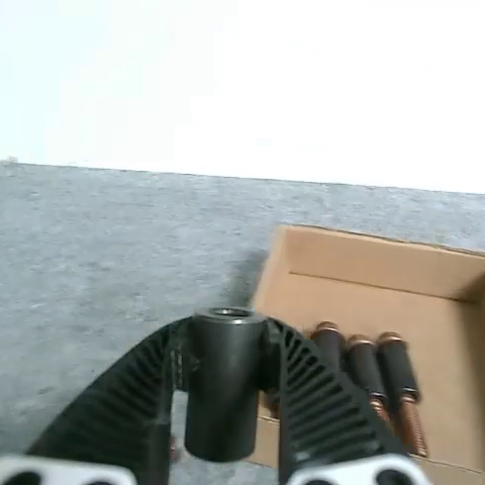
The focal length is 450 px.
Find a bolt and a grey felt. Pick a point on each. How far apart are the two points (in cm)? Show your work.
Bolt: pixel (395, 363), depth ~ 25.2 cm
Grey felt: pixel (50, 267), depth ~ 33.0 cm
Gap in the image plane ~ 23.0 cm
Depth gap = 33.0 - 25.2 = 7.8 cm
Distance = sqrt(gap in the image plane**2 + depth gap**2) = sqrt(23.0**2 + 7.8**2) = 24.3 cm
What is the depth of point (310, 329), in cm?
28.9
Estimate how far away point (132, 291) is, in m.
0.313
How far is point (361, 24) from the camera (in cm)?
38.2
